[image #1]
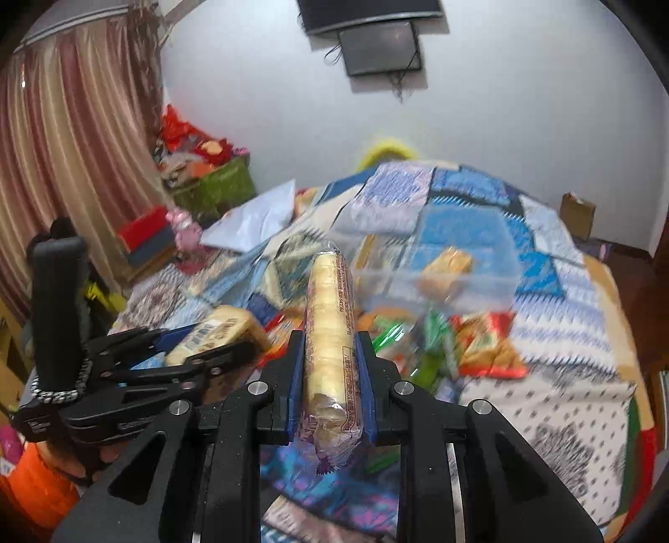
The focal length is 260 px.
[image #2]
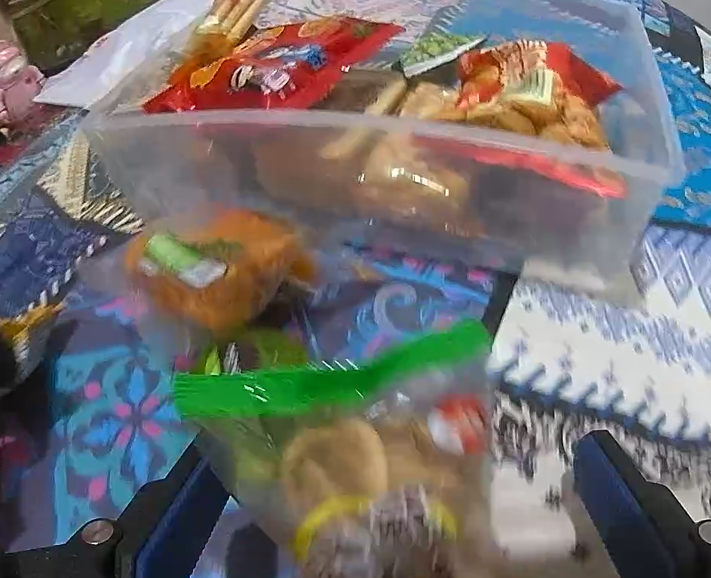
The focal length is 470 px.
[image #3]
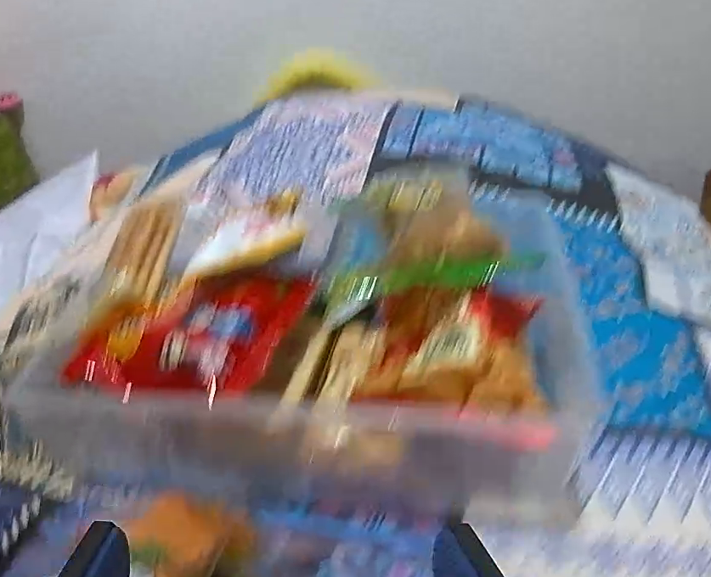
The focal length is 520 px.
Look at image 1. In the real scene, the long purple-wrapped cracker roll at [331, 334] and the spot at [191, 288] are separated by 730 mm, point to point.
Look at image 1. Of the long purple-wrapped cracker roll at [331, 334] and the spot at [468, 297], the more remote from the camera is the spot at [468, 297].
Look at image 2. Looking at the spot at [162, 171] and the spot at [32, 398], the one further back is the spot at [162, 171].
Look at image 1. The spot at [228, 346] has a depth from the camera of 150 mm.
